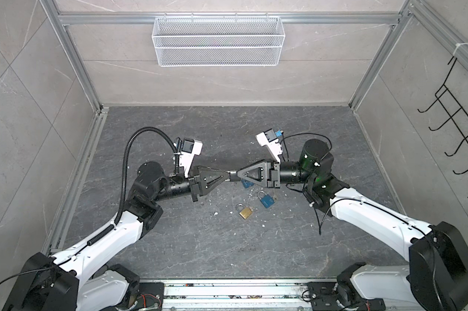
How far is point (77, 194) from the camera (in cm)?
97.8
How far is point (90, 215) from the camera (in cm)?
90.5
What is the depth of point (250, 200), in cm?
93.9
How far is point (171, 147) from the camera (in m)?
0.648
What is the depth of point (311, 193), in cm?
63.3
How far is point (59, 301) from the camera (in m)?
0.399
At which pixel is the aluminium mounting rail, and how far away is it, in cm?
(185, 297), 76.4 cm
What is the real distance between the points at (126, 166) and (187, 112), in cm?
64.0
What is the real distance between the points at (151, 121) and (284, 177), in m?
0.694
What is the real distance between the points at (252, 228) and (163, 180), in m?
0.417
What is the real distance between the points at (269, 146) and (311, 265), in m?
0.416
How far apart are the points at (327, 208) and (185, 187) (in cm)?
33.2
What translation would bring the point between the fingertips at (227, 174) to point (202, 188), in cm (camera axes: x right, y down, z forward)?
-6.4, 2.8, -2.9
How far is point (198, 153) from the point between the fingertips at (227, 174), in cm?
10.1
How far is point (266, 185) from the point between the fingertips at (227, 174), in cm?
10.3
